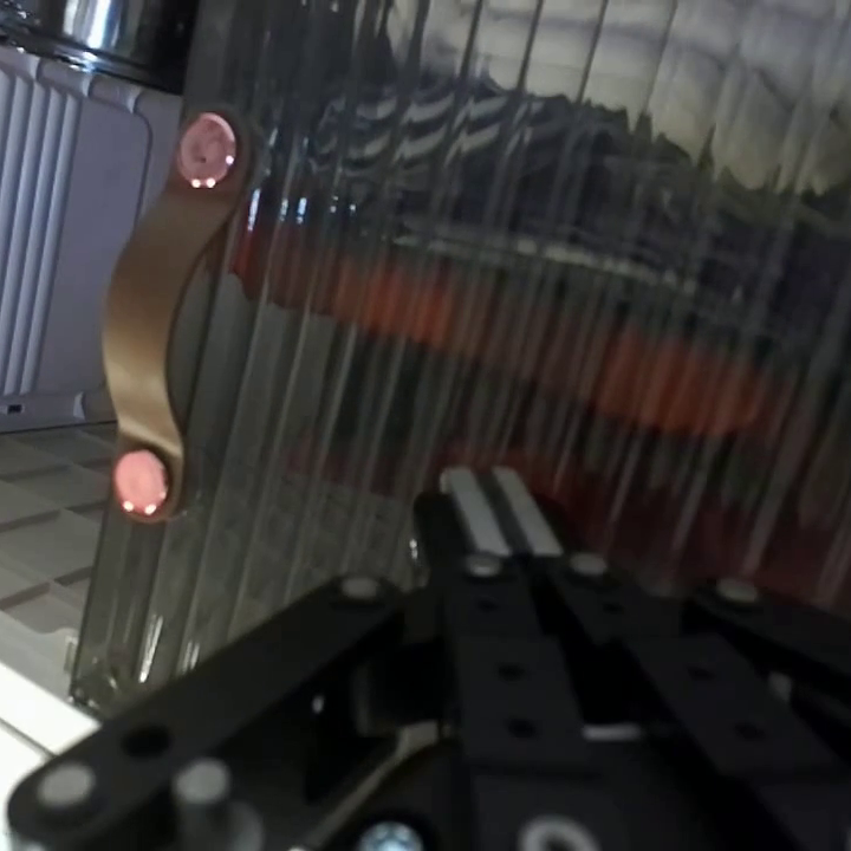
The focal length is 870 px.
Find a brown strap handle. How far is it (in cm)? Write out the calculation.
Location: (180, 232)
Edges: (120, 509), (205, 112)
Span in the image = √((205 - 120)² + (509 - 112)²) = 406 px
Physical span ≈ 9.1 cm
Depth = focal length · physical span / span in the image = 870 · 9.1 / 406 = 19.5 cm
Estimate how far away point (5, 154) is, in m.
0.434
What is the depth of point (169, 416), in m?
0.190
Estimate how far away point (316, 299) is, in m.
0.183
